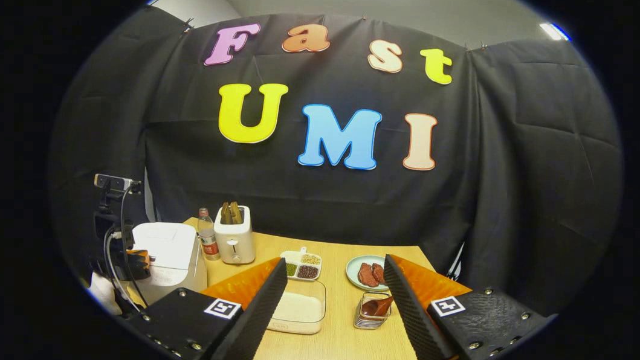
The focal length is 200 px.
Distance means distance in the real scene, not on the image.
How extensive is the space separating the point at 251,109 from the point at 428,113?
82.7 cm

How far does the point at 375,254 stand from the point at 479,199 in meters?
0.598

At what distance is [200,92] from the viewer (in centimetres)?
74.8

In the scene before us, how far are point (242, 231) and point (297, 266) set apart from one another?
232mm

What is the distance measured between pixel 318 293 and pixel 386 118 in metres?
0.814

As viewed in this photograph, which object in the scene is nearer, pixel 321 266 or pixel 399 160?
pixel 321 266

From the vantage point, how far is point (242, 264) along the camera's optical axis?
1.909 feet

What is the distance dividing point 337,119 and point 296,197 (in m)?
0.425

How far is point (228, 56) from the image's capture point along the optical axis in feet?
2.365

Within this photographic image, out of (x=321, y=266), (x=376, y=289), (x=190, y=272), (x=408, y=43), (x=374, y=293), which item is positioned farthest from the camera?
(x=408, y=43)

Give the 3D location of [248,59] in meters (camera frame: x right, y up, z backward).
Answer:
(-0.356, 0.650, -0.722)

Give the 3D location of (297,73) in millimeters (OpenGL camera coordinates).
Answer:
(-111, 532, -748)

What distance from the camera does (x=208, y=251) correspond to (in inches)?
21.54

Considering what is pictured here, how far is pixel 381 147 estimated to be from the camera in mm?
817

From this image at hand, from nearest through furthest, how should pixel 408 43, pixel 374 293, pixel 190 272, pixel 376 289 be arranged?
1. pixel 190 272
2. pixel 374 293
3. pixel 376 289
4. pixel 408 43

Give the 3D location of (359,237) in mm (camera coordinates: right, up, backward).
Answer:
(185, -315, -889)

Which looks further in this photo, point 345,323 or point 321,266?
point 321,266

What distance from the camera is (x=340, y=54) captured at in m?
0.735

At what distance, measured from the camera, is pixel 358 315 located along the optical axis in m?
0.341

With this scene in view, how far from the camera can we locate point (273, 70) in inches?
29.11

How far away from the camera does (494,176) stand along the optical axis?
2.133 ft

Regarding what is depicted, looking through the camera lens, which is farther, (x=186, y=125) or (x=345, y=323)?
(x=186, y=125)

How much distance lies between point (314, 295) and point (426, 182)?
73.8 centimetres
